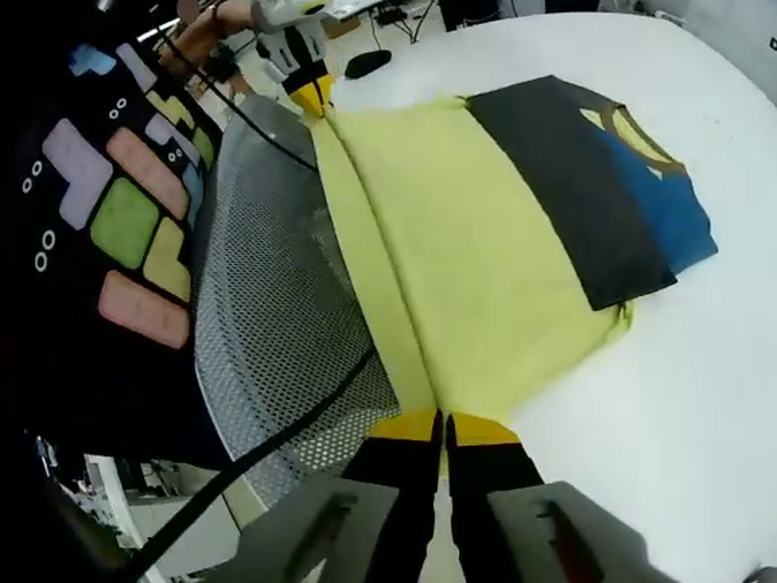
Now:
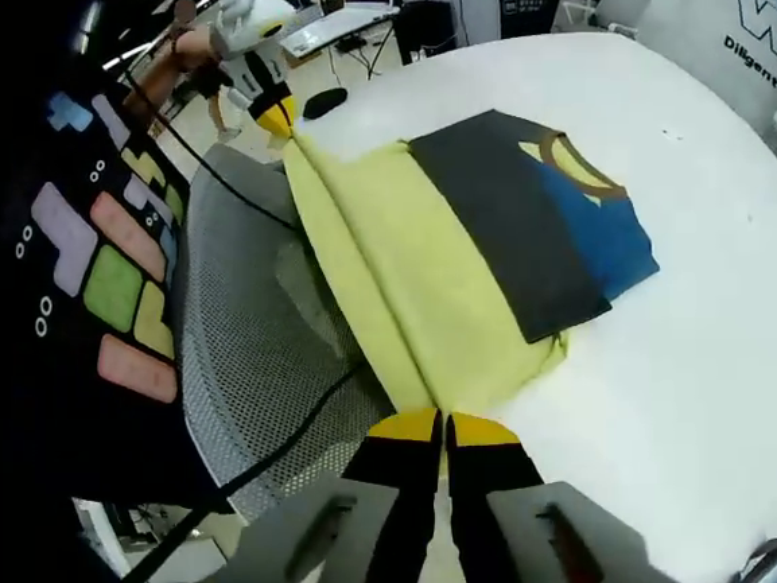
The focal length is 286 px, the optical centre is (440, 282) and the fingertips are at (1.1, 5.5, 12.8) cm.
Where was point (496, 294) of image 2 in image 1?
[560, 255]
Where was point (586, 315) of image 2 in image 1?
[653, 286]
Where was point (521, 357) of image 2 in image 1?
[587, 324]
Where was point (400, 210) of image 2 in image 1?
[454, 164]
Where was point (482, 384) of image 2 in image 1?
[527, 360]
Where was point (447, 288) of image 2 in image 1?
[503, 247]
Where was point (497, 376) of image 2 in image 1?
[557, 345]
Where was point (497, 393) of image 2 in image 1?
[559, 364]
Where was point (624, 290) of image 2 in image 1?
[686, 266]
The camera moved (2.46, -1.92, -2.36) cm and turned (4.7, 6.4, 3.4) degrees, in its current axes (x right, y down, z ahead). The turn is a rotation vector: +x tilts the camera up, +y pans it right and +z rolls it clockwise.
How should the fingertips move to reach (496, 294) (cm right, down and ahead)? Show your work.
In image 1: (560, 255)
Lens distortion: too large to triangulate
Depth ≈ 26.5 cm
Right of the camera = (x - centre x) · depth / focal length = (496 - 440) · 26.5 / 286 = 5.2 cm
Down from the camera = (y - centre y) · depth / focal length = (294 - 282) · 26.5 / 286 = 1.1 cm
Offset = (right, down, depth) - fingertips = (5.2, 1.1, 26.5) - (1.1, 5.5, 12.8) = (4.1, -4.4, 13.7) cm
Would closing now pinch that exact spot? no
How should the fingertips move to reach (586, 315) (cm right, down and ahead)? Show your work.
In image 1: (653, 286)
Lens distortion: too large to triangulate
Depth ≈ 24.6 cm
Right of the camera ≈ 14.0 cm
Down from the camera ≈ 3.2 cm
Offset = (right, down, depth) - fingertips = (14.0, 3.2, 24.6) - (1.1, 5.5, 12.8) = (12.9, -2.3, 11.8) cm
Would closing now pinch that exact spot? no
